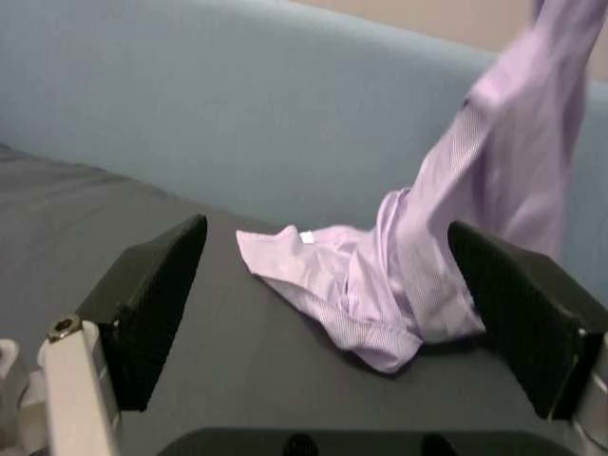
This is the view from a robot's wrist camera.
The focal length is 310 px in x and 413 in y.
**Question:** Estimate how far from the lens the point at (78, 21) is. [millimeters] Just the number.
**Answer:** 672

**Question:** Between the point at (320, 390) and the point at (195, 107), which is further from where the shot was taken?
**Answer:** point at (195, 107)

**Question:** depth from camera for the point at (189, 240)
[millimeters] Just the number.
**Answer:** 111

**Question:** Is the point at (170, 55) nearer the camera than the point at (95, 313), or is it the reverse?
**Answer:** point at (95, 313)

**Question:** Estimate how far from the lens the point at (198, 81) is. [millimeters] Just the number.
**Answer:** 678

